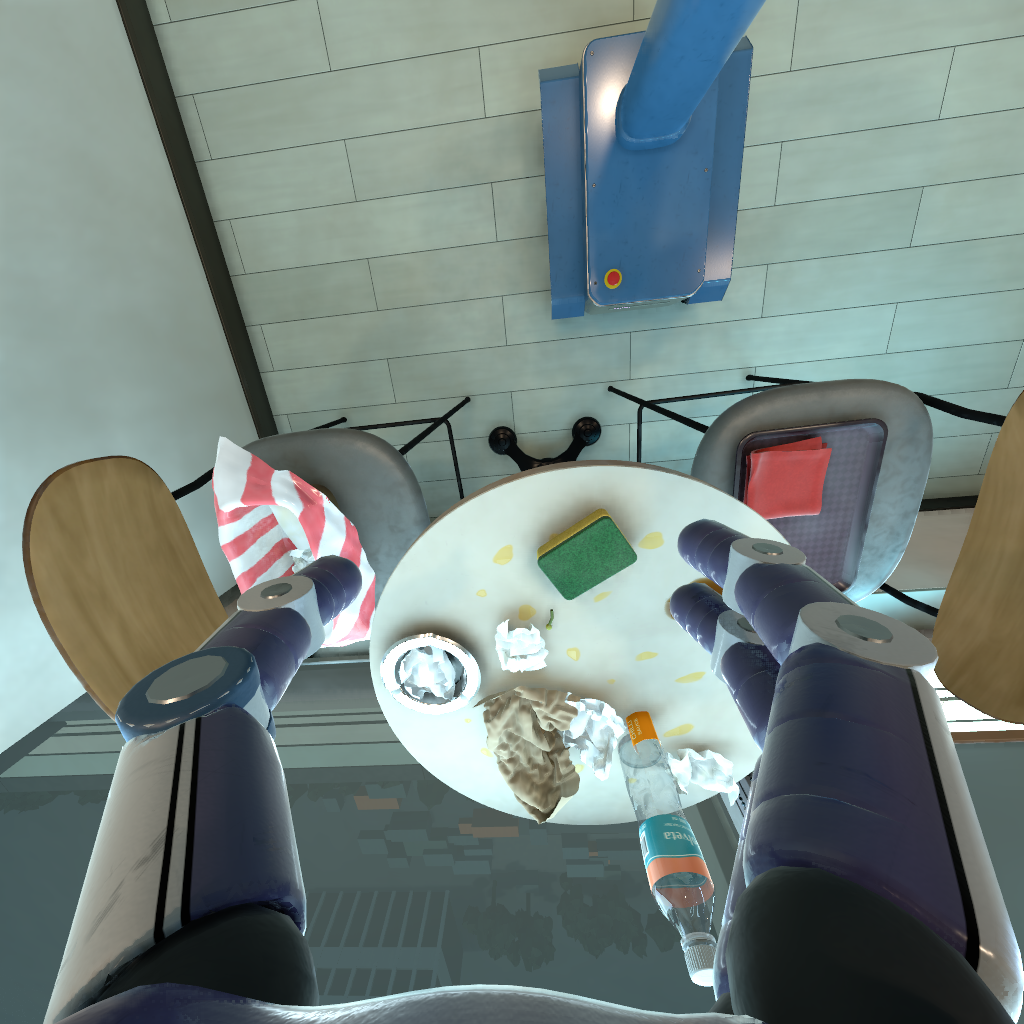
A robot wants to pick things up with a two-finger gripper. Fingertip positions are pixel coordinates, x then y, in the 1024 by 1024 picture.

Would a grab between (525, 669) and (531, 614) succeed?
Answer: Yes

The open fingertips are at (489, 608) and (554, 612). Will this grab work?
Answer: No

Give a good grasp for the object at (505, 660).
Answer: [[487, 627], [550, 633]]

